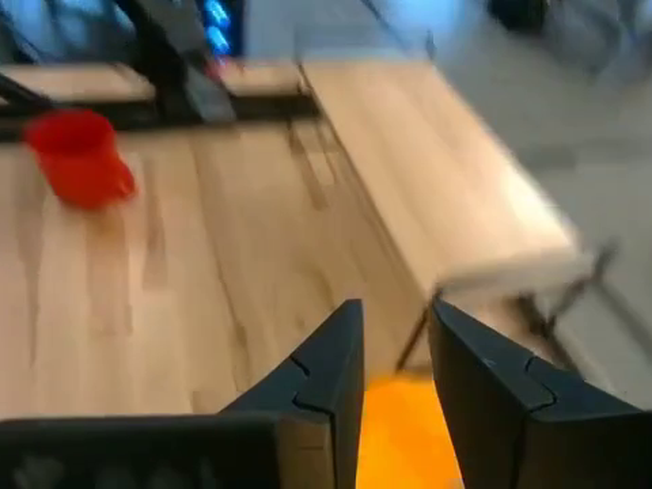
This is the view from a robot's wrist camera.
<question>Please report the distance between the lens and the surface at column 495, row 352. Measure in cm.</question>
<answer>7.6 cm</answer>
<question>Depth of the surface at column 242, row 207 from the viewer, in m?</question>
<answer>0.617 m</answer>
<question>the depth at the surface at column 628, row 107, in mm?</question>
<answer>2698 mm</answer>
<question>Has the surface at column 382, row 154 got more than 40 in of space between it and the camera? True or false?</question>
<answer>false</answer>
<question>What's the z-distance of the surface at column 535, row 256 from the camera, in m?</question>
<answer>0.419 m</answer>
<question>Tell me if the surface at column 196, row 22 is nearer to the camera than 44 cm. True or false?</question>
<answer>false</answer>
